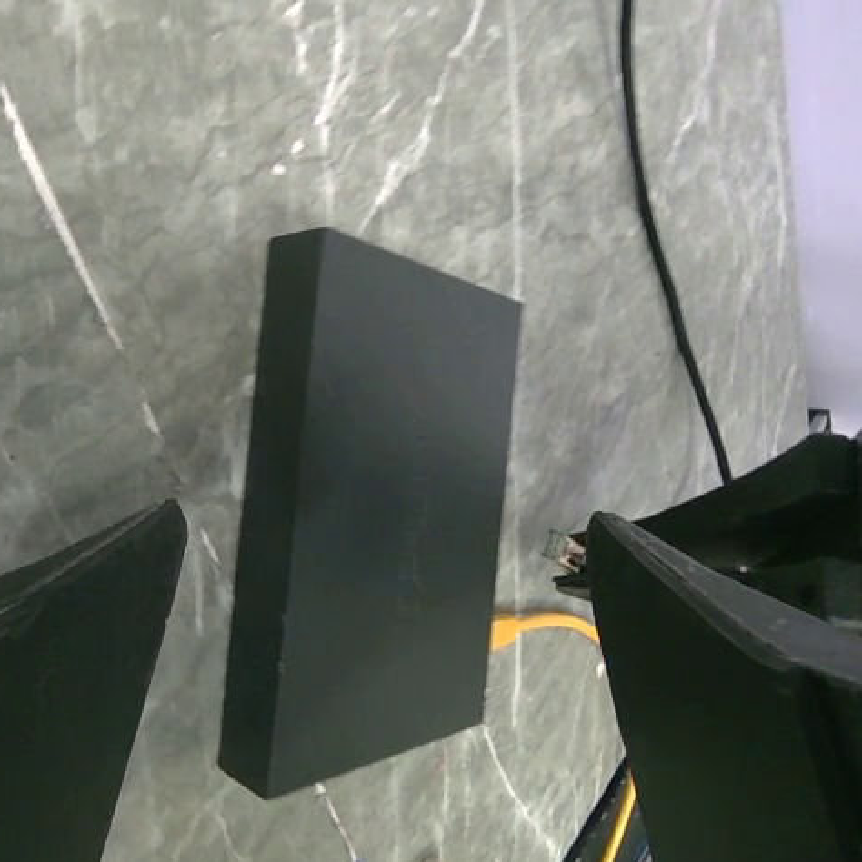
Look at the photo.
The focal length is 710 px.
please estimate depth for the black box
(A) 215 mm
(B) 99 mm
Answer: A
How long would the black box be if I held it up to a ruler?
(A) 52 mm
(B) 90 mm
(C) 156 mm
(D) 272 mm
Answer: C
